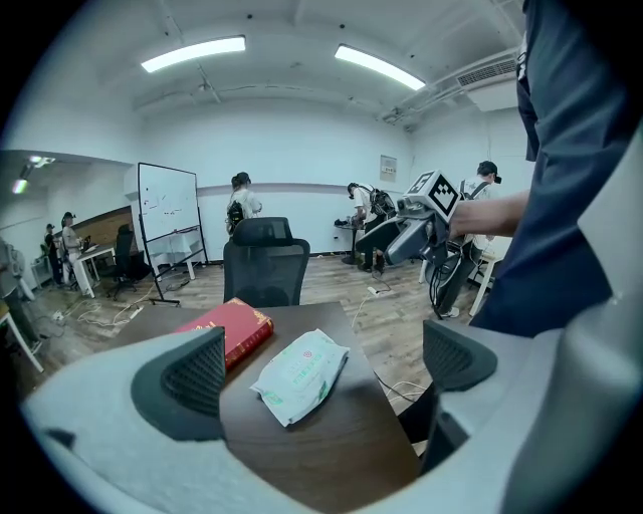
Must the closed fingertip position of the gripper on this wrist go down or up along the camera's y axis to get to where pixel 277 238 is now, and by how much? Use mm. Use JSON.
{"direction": "up", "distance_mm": 148}

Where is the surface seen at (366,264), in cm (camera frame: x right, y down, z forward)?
(70.8, 17.7, 263.4)

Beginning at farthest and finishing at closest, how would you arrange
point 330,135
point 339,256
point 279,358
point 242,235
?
point 339,256, point 330,135, point 242,235, point 279,358

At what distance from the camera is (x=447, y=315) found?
4.730 ft

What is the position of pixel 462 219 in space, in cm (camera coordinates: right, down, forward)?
(25.9, -6.7, 22.8)

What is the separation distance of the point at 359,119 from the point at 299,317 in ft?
12.098

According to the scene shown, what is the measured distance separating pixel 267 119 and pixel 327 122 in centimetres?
110.6

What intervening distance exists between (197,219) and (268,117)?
2236 millimetres

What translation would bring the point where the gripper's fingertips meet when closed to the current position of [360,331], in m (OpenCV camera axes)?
(0.314, 0.682, 1.223)

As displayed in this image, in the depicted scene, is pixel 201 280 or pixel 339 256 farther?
pixel 339 256

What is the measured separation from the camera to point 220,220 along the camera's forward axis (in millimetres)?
2483

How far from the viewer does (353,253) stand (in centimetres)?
308.3

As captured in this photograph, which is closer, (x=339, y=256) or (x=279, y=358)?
(x=279, y=358)

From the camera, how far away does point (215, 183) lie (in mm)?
2221

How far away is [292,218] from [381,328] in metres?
2.416

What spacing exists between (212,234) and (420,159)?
4716 millimetres

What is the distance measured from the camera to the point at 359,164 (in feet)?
9.229

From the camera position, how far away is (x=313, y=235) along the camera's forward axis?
3118 millimetres

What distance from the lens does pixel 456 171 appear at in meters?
2.066

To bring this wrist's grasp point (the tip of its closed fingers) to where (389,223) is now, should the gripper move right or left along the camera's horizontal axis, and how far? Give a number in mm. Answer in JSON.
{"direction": "right", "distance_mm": 122}

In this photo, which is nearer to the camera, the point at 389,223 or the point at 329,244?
the point at 389,223

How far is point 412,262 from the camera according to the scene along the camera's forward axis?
3066 millimetres

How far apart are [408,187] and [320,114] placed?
8.345 feet

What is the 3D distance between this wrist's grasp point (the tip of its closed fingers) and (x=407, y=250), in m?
0.154

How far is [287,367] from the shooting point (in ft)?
0.857

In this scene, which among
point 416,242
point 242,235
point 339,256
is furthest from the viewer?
point 339,256

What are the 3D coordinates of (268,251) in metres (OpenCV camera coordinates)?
(-0.339, -0.018, 0.864)
